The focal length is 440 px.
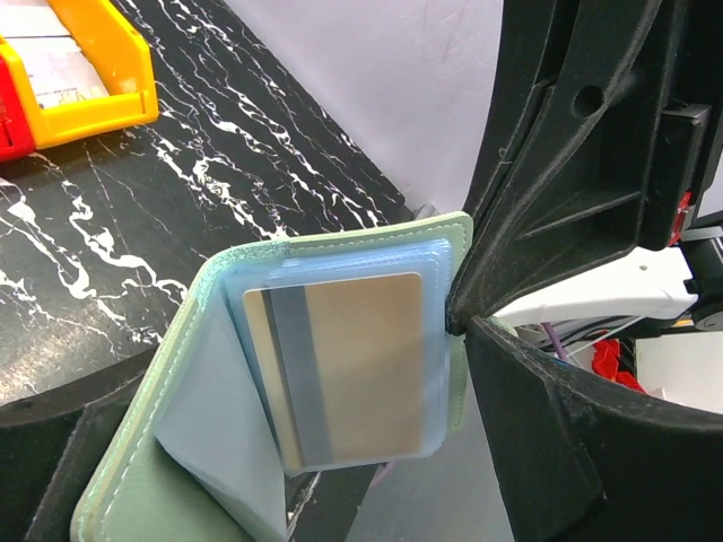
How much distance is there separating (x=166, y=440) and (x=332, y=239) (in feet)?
0.220

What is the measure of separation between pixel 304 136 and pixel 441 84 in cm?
19.6

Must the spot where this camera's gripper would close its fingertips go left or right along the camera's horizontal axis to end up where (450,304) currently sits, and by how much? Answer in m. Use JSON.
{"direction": "right", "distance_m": 0.034}

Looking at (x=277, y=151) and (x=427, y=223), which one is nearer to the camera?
(x=427, y=223)

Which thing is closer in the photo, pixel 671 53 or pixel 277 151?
pixel 671 53

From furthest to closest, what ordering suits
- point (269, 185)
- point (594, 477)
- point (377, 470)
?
point (269, 185) > point (377, 470) > point (594, 477)

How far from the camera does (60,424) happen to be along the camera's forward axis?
0.062 meters

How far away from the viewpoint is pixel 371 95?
63.9 cm

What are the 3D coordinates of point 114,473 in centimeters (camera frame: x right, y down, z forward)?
(-4.1, 3.4, 7.6)

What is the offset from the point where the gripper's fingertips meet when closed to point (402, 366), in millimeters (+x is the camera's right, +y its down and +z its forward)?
(19, 13, 1)

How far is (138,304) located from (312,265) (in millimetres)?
305

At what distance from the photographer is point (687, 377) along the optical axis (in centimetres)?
249.8

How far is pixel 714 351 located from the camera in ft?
7.962

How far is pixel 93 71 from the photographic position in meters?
0.424

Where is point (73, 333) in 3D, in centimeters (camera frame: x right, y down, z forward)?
(-21.6, 4.6, 33.9)

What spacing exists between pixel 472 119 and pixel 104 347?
1.693 ft

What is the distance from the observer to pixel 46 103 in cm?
38.6

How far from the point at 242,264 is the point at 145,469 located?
58mm

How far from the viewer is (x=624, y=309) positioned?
40.1cm

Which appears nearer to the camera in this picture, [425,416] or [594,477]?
[594,477]

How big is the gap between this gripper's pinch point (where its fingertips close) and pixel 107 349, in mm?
281

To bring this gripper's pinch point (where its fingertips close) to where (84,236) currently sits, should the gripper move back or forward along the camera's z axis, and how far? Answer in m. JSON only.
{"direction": "forward", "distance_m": 0.224}

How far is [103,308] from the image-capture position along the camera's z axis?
1.180 feet

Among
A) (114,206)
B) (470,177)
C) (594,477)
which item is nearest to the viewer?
(594,477)

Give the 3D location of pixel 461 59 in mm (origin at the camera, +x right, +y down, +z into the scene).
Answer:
(138, -275, 560)

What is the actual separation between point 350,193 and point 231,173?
0.584 feet

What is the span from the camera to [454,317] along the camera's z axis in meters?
0.146
